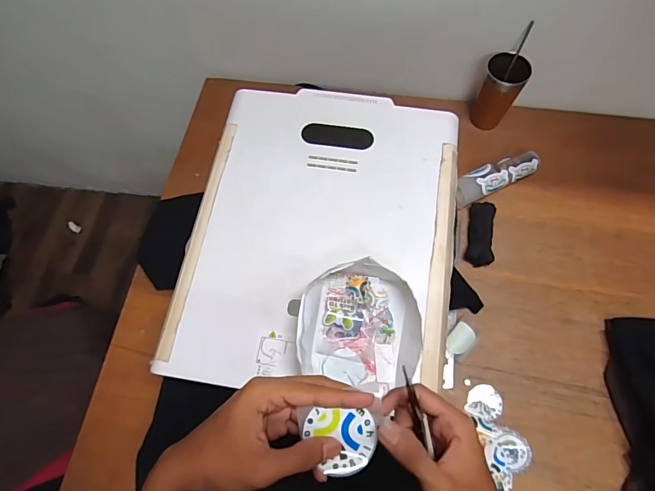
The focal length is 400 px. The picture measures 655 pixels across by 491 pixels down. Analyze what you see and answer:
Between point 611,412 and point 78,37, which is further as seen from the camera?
point 78,37

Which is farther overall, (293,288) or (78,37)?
(78,37)

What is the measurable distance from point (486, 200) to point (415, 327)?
40.4 cm

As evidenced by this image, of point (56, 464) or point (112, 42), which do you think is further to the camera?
point (112, 42)

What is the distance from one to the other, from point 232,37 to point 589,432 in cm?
201.3

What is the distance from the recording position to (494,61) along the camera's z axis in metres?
0.792

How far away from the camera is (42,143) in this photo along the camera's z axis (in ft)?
5.859

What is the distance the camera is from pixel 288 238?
0.621m

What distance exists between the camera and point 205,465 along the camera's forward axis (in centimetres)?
29.7

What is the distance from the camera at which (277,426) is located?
345 millimetres

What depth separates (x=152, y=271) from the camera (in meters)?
0.772

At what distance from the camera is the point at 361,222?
620 millimetres

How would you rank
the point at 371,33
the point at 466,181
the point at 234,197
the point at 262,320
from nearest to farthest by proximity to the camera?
the point at 262,320 < the point at 234,197 < the point at 466,181 < the point at 371,33

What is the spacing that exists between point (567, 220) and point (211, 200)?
2.246 feet

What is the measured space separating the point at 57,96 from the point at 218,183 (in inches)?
55.04

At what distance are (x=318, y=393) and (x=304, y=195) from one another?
38.6 centimetres

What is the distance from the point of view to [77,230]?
1721mm

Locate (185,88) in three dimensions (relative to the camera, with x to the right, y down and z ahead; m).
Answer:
(-0.660, -0.728, 1.840)

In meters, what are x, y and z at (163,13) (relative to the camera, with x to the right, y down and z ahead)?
(-0.716, -1.016, 1.738)

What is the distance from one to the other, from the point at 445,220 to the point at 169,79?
165.9 cm

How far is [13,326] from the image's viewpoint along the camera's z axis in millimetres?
961

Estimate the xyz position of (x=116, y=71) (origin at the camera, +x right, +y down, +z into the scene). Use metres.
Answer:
(-0.895, -0.739, 1.684)

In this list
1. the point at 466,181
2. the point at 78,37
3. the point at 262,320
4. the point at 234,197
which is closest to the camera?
the point at 262,320
